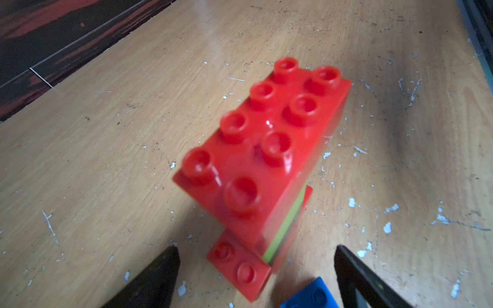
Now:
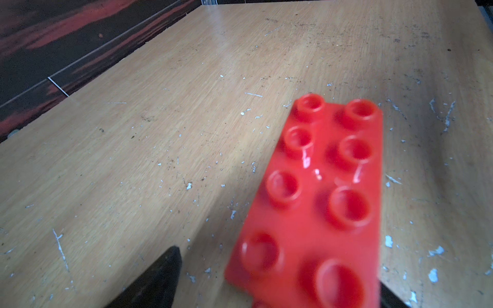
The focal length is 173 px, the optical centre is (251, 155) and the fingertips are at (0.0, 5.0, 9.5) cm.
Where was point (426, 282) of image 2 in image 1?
[381, 234]
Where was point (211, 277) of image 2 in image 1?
[192, 242]
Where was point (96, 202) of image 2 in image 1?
[84, 184]
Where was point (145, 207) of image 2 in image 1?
[131, 186]
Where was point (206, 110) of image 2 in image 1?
[189, 95]
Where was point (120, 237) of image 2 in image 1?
[108, 214]
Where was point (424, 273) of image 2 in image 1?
[380, 226]
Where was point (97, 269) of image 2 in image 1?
[86, 242]
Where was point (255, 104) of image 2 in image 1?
[237, 88]
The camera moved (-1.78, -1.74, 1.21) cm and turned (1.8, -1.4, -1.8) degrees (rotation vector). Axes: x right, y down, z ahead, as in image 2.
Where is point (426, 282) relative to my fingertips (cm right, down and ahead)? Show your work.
In image 1: (381, 234)
Lens distortion: small
Without the rotation = (381, 234) rotated by (-1.8, 1.4, 1.8) degrees = (387, 247)
Shift in x = 387 - 426 = -39 px
Pixels from centre = 387 - 251 = 136 px
Depth = (focal length * move right - pixels from centre * move ahead) / shift = (173 * (-1.78) - 136 * 1.21) / (-39) = (-307.94 - 164.56) / (-39) = -472.5 / (-39) = 12.1 cm
Right of the camera: about 12.3 cm
Down from the camera: about 8.4 cm
From the fingertips = (right, down, depth) - fingertips = (12.3, 8.4, 12.1) - (0.0, 5.0, 9.5) = (12.3, 3.4, 2.6) cm
Between the fingers? no
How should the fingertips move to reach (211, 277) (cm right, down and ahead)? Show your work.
In image 1: (192, 242)
Lens distortion: small
Without the rotation = (192, 242) rotated by (-1.8, 1.4, 1.8) degrees = (193, 246)
Shift in y = 246 - 277 = -31 px
Pixels from centre = 246 - 155 = 91 px
Depth = (focal length * move down - pixels from centre * move ahead) / shift = (173 * (-1.74) - 91 * 1.21) / (-31) = (-301.02 - 110.11) / (-31) = -411.13 / (-31) = 13.3 cm
Right of the camera: about -3.2 cm
Down from the camera: about 8.9 cm
From the fingertips = (right, down, depth) - fingertips = (-3.2, 8.9, 13.3) - (0.0, 5.0, 9.5) = (-3.2, 3.9, 3.8) cm
Between the fingers? no
